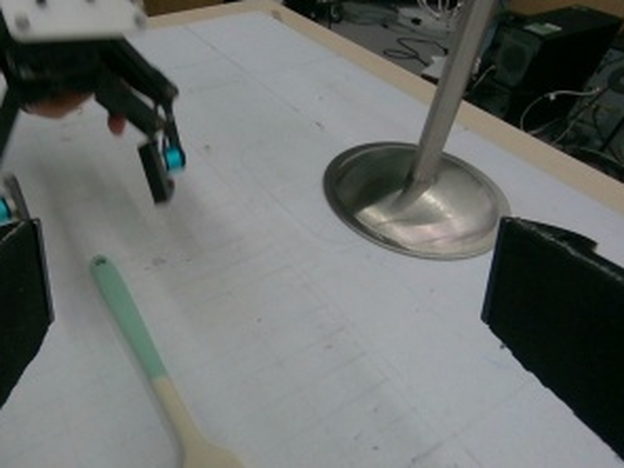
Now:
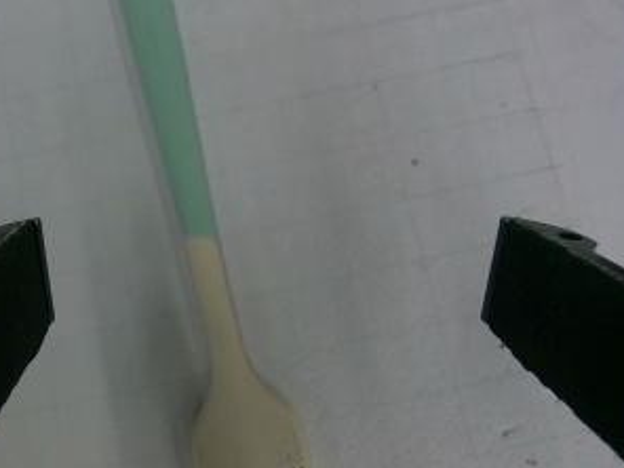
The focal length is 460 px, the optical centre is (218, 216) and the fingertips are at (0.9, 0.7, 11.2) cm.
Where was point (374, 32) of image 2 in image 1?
[222, 272]
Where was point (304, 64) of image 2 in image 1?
[193, 292]
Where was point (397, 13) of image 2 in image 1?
[230, 262]
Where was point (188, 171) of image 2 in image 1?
[145, 349]
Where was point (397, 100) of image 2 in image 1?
[242, 296]
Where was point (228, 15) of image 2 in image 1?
[152, 281]
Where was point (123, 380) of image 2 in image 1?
out of view
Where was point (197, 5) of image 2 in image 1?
[135, 280]
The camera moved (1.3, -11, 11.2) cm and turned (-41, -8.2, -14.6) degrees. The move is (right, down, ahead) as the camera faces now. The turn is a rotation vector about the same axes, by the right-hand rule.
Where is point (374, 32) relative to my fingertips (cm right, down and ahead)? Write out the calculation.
Same point in image 1: (222, 272)
Lens distortion: small
Without the rotation = (222, 272) rotated by (41, 8.2, 14.6) degrees = (330, -83)
Disparity in y = -83 - 32 = -115 px
Pixels from centre = -83 - 216 = -299 px
Depth = (focal length * move down - pixels from centre * move ahead) / disparity = (460 * (-11) - (-299) * 11.2) / (-115) = (-5060 - (-3348.8)) / (-115) = -1711.2 / (-115) = 14.9 cm
Right of the camera = (x - centre x) * depth / focal length = (374 - 218) * 14.9 / 460 = 5.1 cm
Down from the camera = (y - centre y) * depth / focal length = (32 - 216) * 14.9 / 460 = -6.0 cm
Offset = (right, down, depth) - fingertips = (5.1, -6.0, 14.9) - (0.9, 0.7, 11.2) = (4.2, -6.7, 3.7) cm
If I closed now, would that point be between the fingertips? no
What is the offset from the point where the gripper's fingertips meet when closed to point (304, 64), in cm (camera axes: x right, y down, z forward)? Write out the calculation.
Same point in image 1: (193, 292)
Lens distortion: small
Without the rotation = (193, 292) rotated by (41, 8.2, 14.6) degrees = (290, -65)
Disparity in y = -65 - 64 = -129 px
Pixels from centre = -65 - 216 = -281 px
Depth = (focal length * move down - pixels from centre * move ahead) / disparity = (460 * (-11) - (-281) * 11.2) / (-129) = (-5060 - (-3147.2)) / (-129) = -1912.8 / (-129) = 14.8 cm
Right of the camera = (x - centre x) * depth / focal length = (304 - 218) * 14.8 / 460 = 2.8 cm
Down from the camera = (y - centre y) * depth / focal length = (64 - 216) * 14.8 / 460 = -4.9 cm
Offset = (right, down, depth) - fingertips = (2.8, -4.9, 14.8) - (0.9, 0.7, 11.2) = (1.9, -5.6, 3.6) cm
If I closed now, would that point be between the fingertips? no
